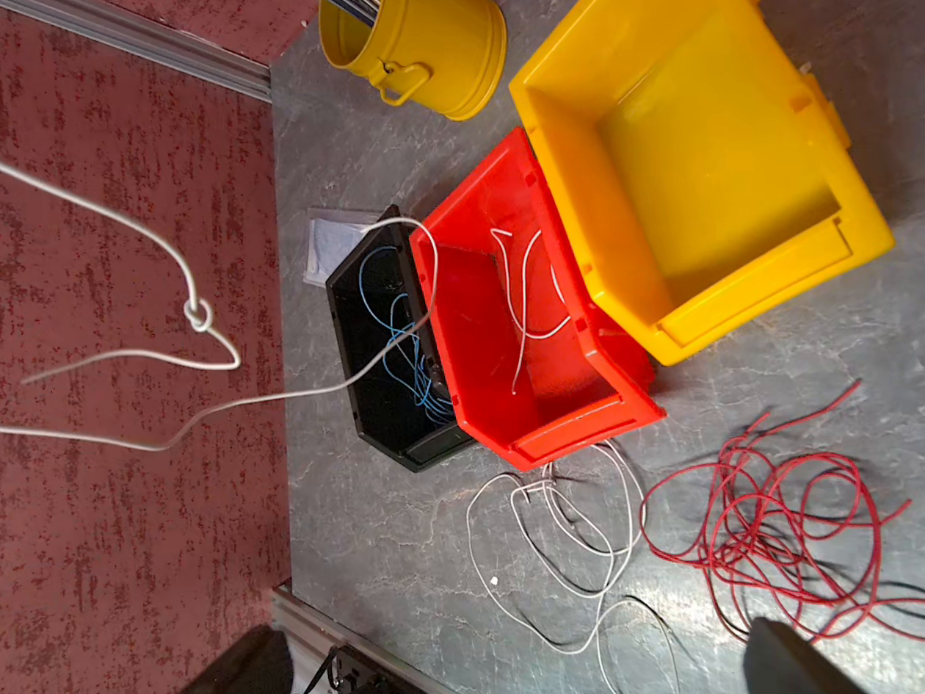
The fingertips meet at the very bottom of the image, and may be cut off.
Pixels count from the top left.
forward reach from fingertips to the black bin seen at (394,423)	0.319 m.
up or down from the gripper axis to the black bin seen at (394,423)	Down.
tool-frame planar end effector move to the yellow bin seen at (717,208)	Right: 0.121 m / up: 0.037 m.
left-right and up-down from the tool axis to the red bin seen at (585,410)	Right: 0.045 m / down: 0.072 m.
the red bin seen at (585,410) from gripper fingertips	0.225 m.
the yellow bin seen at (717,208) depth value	0.294 m.
